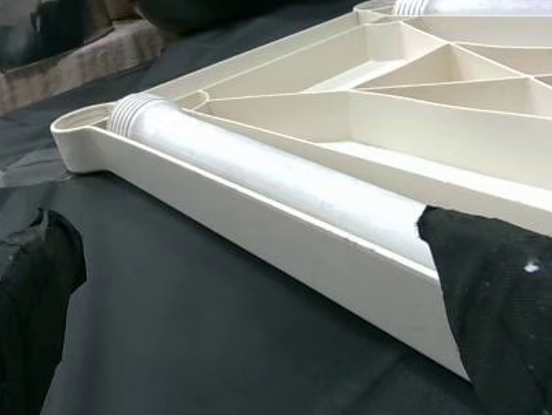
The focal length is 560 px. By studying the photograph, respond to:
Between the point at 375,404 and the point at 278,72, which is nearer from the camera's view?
the point at 375,404

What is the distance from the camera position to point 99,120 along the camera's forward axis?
0.430 meters

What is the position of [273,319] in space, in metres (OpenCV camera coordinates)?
(-0.001, 0.044, 0.229)

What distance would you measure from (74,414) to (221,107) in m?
0.235

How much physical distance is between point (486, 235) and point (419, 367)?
4.63 inches

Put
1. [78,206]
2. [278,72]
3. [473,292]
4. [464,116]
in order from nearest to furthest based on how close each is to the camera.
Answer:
1. [473,292]
2. [464,116]
3. [78,206]
4. [278,72]

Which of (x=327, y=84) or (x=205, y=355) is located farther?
(x=327, y=84)

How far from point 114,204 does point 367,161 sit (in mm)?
173

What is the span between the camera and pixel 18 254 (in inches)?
3.25

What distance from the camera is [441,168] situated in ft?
0.997

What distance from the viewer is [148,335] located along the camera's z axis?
0.766 ft

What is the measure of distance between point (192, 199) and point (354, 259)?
0.389ft

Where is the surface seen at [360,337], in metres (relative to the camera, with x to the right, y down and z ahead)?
(0.030, 0.047, 0.212)

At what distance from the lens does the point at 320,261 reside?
225mm

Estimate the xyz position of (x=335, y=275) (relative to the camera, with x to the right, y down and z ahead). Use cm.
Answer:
(2.3, 2.6, 22.1)

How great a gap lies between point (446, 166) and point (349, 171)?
0.237ft

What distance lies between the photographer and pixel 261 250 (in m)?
0.260

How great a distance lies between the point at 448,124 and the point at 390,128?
0.039 meters

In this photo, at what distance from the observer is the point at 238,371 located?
0.683 ft

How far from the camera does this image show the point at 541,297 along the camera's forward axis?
7.5 cm

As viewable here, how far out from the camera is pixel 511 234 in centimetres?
8.7

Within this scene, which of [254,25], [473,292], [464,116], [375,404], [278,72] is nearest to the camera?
[473,292]

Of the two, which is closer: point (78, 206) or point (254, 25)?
point (78, 206)
